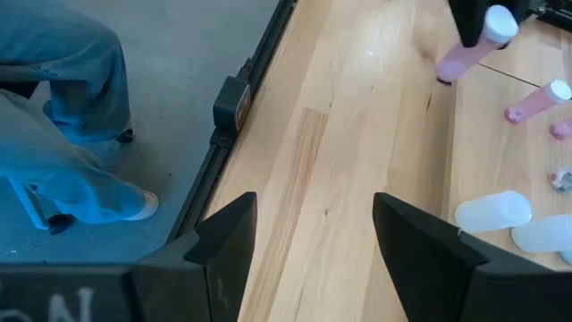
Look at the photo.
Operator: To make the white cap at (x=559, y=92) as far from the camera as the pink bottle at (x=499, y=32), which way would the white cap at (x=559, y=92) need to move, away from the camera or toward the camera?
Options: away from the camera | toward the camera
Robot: toward the camera
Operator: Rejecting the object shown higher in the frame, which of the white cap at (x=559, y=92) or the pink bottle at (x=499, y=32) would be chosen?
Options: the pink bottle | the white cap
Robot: the white cap
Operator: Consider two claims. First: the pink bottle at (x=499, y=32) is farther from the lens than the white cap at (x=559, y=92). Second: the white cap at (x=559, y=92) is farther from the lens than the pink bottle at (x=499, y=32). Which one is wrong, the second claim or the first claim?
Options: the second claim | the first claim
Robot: the first claim
